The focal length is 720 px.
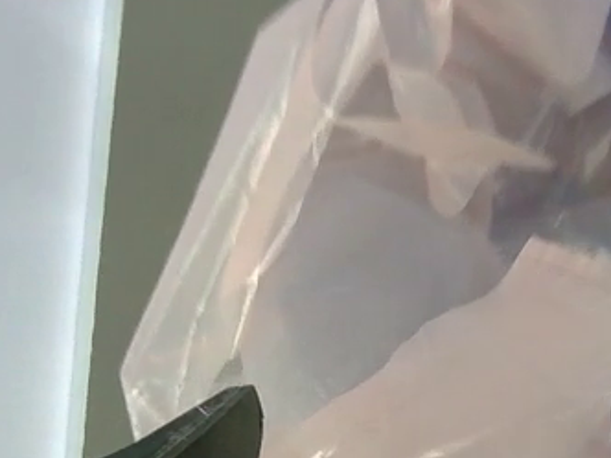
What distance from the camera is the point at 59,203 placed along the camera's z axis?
0.680m

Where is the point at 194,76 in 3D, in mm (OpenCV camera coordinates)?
(-89, -125, 639)

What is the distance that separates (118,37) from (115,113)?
2.63 inches

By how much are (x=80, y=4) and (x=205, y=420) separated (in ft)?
2.099

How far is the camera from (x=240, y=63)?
0.616m

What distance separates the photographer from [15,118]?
646 millimetres

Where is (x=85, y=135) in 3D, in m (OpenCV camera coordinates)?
(-0.192, -0.081, 0.696)

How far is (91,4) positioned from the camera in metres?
0.702

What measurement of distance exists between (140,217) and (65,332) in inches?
5.11

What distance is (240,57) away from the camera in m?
0.616

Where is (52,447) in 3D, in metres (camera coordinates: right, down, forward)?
(-0.226, 0.199, 0.675)

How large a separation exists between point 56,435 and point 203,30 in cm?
37.9

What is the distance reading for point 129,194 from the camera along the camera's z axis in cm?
66.2

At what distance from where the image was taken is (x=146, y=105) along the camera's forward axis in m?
0.663

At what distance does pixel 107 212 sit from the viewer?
67.2cm

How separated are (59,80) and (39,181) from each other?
90 millimetres

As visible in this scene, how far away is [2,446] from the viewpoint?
636mm

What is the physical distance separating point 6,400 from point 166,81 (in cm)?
30.1
